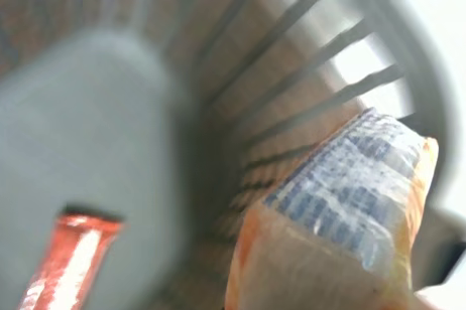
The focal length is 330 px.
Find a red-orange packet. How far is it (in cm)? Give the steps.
Location: (85, 233)
Edge pixels: (32, 281), (80, 303)
Size in pixels = √((80 - 32)² + (303 - 281)²) = 53 px
Physical size ≈ 4.6 cm
Depth = focal length × physical size / size in pixels = 330 × 4.6 / 53 = 28.6 cm
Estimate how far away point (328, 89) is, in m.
0.27
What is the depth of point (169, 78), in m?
0.38
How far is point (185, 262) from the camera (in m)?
0.34
